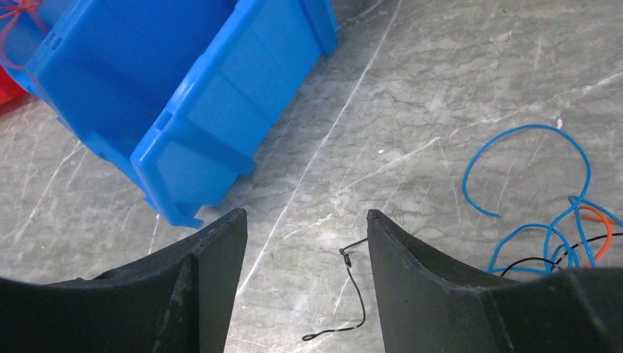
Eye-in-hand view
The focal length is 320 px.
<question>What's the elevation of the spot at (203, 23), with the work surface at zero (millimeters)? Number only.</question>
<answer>24</answer>
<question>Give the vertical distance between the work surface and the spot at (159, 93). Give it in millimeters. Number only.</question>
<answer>18</answer>
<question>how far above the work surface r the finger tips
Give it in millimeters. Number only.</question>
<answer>114</answer>
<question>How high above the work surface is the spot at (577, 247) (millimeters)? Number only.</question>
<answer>0</answer>
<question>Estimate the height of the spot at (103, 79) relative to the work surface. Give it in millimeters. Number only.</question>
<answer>72</answer>
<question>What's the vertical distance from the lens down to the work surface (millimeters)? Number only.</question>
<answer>255</answer>
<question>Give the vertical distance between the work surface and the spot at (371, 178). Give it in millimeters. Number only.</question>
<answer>0</answer>
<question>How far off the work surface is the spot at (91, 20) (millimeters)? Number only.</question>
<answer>105</answer>
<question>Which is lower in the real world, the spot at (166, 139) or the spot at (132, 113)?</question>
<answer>spot at (132, 113)</answer>
